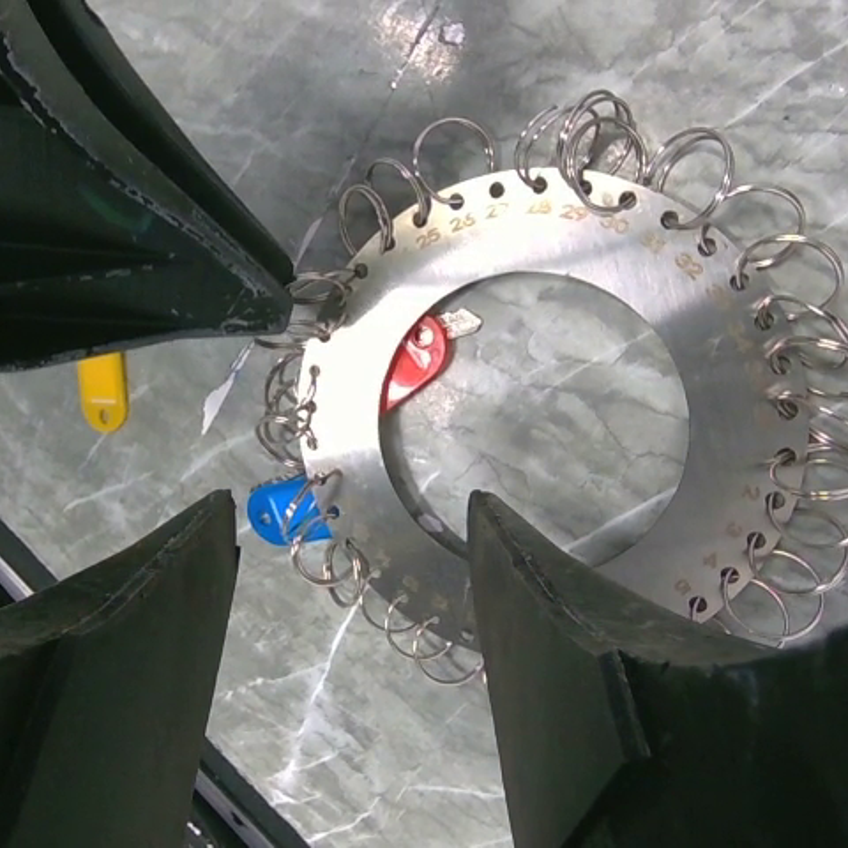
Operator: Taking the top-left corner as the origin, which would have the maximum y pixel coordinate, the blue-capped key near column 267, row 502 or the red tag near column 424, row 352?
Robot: the blue-capped key
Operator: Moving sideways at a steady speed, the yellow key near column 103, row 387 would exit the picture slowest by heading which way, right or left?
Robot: right
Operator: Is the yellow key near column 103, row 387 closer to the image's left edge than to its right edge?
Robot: yes
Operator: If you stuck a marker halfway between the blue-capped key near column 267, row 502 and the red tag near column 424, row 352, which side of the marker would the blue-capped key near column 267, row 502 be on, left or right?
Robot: left
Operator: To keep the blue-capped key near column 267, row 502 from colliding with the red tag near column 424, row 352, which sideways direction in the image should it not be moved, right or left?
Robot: right
